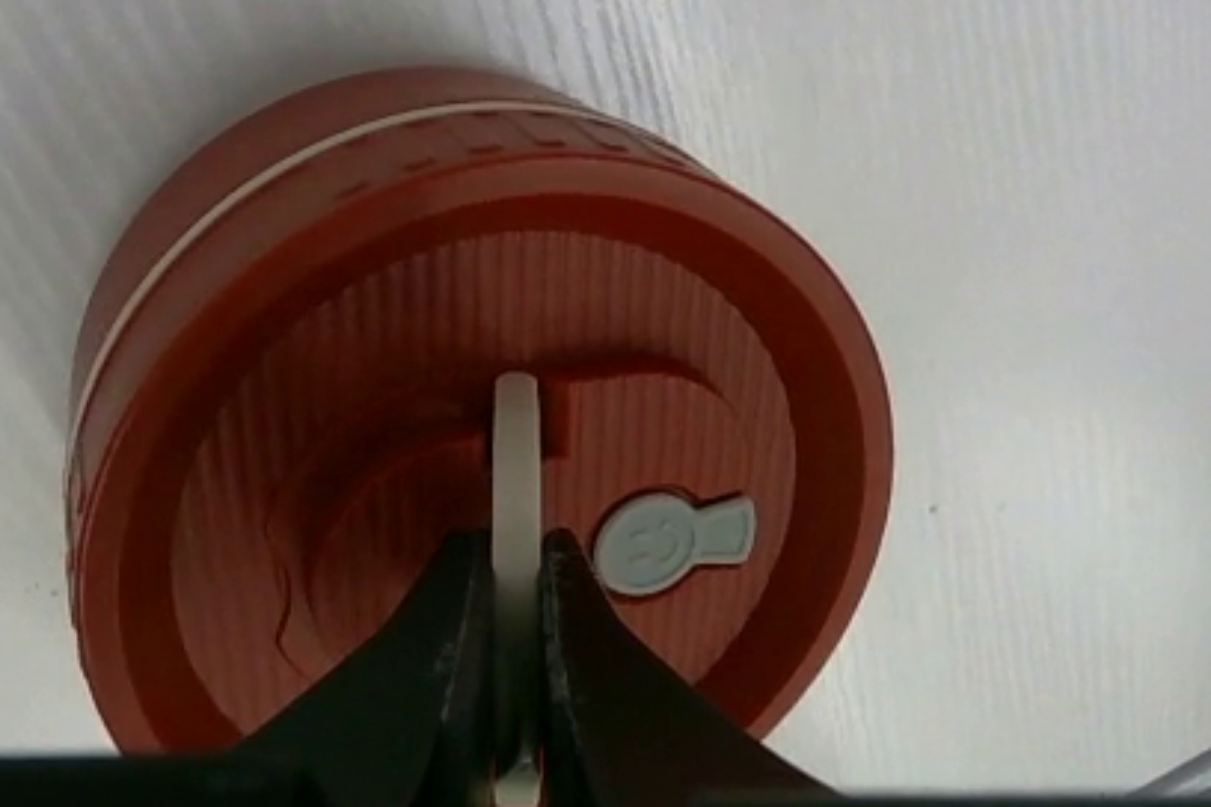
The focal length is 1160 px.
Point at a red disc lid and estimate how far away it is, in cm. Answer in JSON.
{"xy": [313, 310], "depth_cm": 13.3}
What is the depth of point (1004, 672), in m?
0.31
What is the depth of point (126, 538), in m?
0.13
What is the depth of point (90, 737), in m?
0.22
